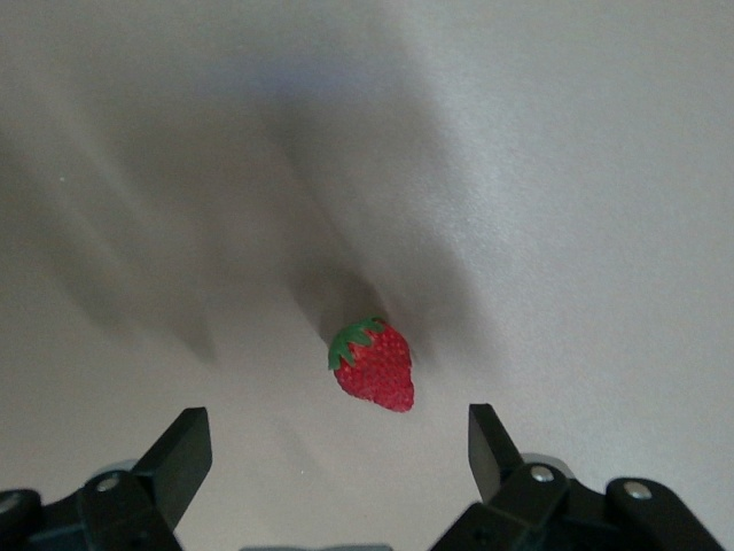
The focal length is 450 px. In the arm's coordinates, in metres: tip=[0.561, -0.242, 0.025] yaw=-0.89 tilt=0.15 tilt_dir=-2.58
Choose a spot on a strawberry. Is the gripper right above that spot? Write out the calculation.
Strawberry: at (368, 352)
Spot straight below the gripper: (344, 401)
Error right in the picture: about 0.011 m
Error up in the picture: about 0.031 m
Picture right, in the arm's axes = (cos(yaw), sin(yaw)) = (cos(-0.89), sin(-0.89)) = (0.629, -0.777)
Picture up, in the arm's axes = (-sin(yaw), cos(yaw)) = (0.777, 0.629)
Move = error right * picture right + error up * picture up = 0.011 * (0.629, -0.777) + 0.031 * (0.777, 0.629) = (0.031, 0.011) m
Target = tip + move = (0.561, -0.242) + (0.031, 0.011) = (0.592, -0.231) m
Length of the move = sqrt(0.031^2 + 0.011^2) = 0.033 m
Lined up (within 0.02 m)? 0.033 >= 0.02, so no
